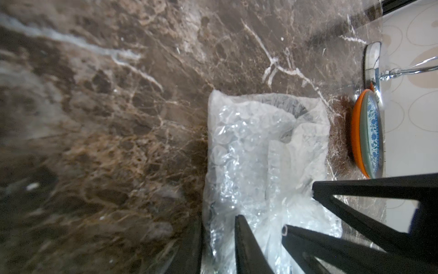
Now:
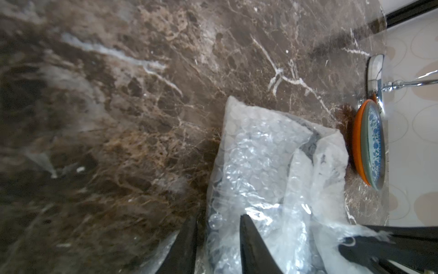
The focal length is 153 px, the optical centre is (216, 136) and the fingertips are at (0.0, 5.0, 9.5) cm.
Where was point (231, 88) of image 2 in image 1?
[221, 81]
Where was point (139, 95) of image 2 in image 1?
[107, 91]
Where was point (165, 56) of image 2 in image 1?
[140, 44]
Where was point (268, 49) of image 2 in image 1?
[262, 36]
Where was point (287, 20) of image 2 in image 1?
[281, 4]
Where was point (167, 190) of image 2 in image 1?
[148, 202]
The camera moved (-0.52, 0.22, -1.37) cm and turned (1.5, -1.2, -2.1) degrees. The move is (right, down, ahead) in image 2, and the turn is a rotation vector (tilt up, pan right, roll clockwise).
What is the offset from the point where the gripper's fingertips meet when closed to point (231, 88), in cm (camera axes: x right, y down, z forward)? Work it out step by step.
In image 1: (221, 81)
Lens distortion: small
Without the rotation = (221, 81) rotated by (-1.5, 1.2, 2.1) degrees = (226, 86)
Parallax in x = 226 - 231 = -5 px, too small to triangulate
Depth by eye ≈ 12.7 cm
Right of the camera ≈ 1.2 cm
Down from the camera ≈ -3.7 cm
Offset = (right, down, depth) - fingertips = (1.2, -3.7, 12.7) - (0.0, 5.0, 9.5) = (1.2, -8.7, 3.2) cm
Would closing now pinch that exact spot? no
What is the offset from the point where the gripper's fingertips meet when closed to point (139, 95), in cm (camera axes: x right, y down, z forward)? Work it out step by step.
In image 1: (107, 91)
Lens distortion: small
Without the rotation = (107, 91) rotated by (-1.5, 1.2, 2.1) degrees = (114, 92)
Parallax in x = 114 - 139 = -25 px
Pixels from centre = 114 - 216 = -102 px
Depth = (focal length * move right - pixels from centre * move ahead) / parallax = (153 * (-0.52) - (-102) * (-1.37)) / (-25) = (-79.56 - 139.74) / (-25) = -219.3 / (-25) = 8.8 cm
Right of the camera ≈ -4.5 cm
Down from the camera ≈ -2.2 cm
Offset = (right, down, depth) - fingertips = (-4.5, -2.2, 8.8) - (0.0, 5.0, 9.5) = (-4.5, -7.2, -0.7) cm
Would closing now pinch that exact spot? no
